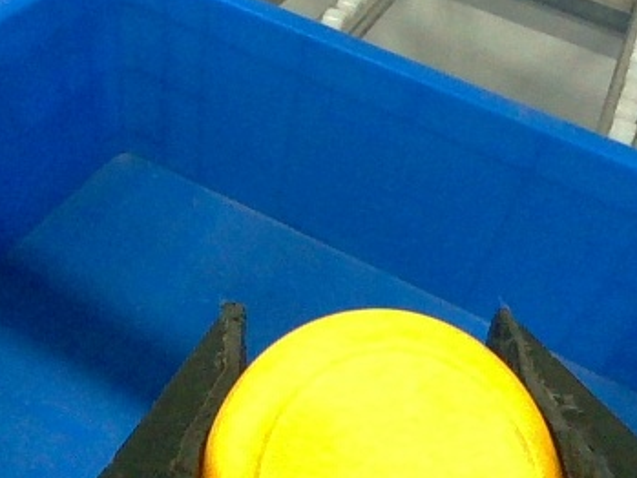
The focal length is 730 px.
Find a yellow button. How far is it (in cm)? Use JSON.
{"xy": [387, 467], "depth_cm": 6.9}
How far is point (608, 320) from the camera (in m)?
0.420
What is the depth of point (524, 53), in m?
1.016
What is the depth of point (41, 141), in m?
0.444
